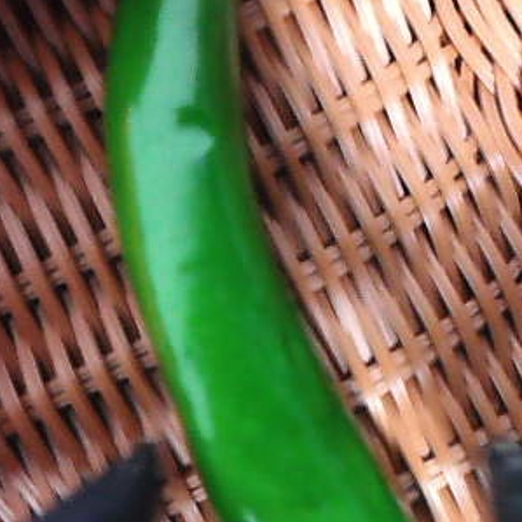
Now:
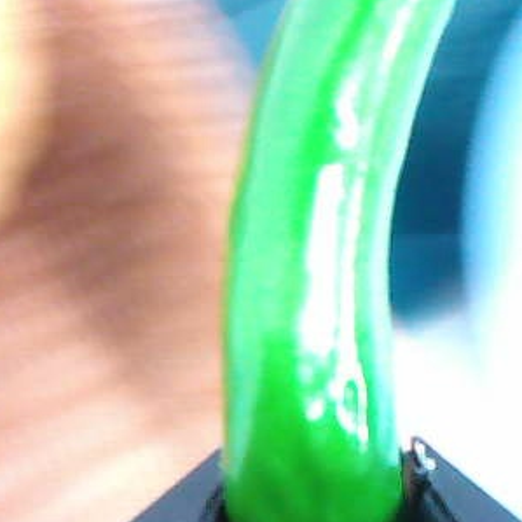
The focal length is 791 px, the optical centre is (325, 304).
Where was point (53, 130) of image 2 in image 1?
out of view
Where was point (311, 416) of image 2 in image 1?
moved
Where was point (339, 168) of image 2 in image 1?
moved
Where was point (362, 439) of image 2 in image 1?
moved
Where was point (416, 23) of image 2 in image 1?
moved
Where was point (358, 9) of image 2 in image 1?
moved
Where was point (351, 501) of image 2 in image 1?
moved
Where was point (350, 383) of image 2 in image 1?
moved
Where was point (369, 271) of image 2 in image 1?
moved
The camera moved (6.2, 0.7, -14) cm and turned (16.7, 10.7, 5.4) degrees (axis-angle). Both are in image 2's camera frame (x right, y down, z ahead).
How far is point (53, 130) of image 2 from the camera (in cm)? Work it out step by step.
Same point in image 1: out of view, so can't triangulate
Depth ≈ 29.0 cm
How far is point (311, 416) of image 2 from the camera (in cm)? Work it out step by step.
Same point in image 1: it moved, so can't triangulate
Depth ≈ 9.7 cm
